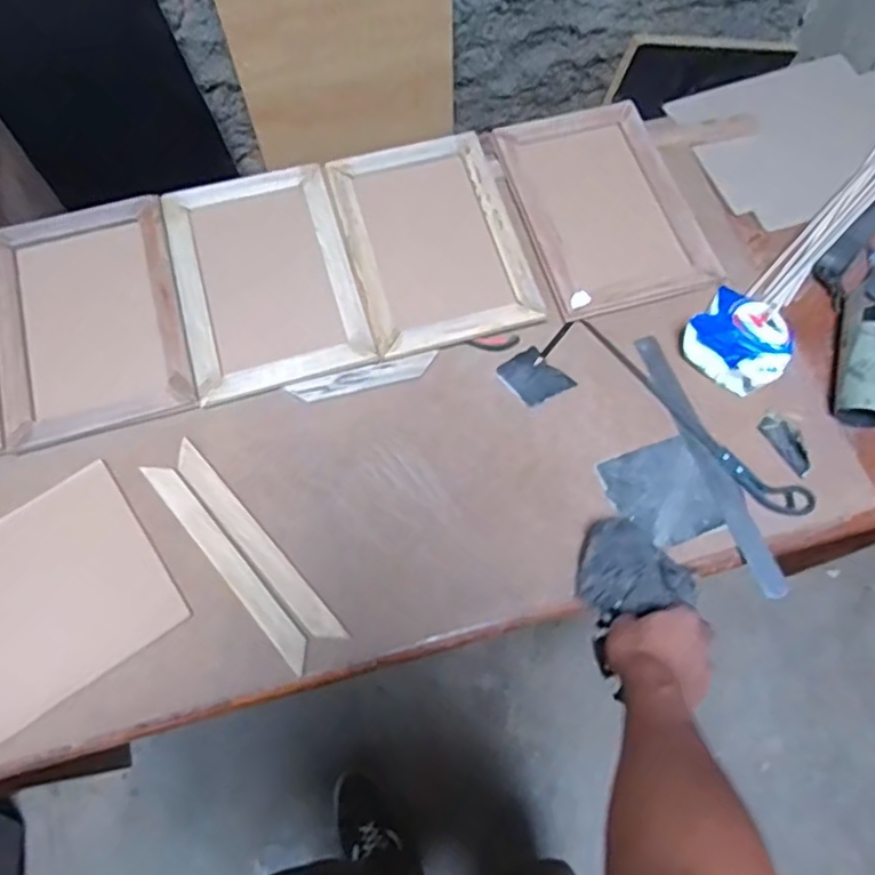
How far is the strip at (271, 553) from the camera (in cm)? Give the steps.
Opposite edges: (180, 447), (336, 639)
Physical size ≈ 26.2 cm
Size in the image = √((336 − 180)² + (639 − 447)²) = 247 px
Focal length ≈ 690 px
Distance = focal length × physical size ÷ size in the image = 690 × 26.2 ÷ 247 = 73.2 cm
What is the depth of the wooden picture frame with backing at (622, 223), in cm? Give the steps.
Opposite edges: (569, 113), (647, 303)
Physical size ≈ 26.2 cm
Size in the image = √((647 − 569)² + (303 − 113)²) = 205 px
Distance = focal length × physical size ÷ size in the image = 690 × 26.2 ÷ 205 = 88.2 cm
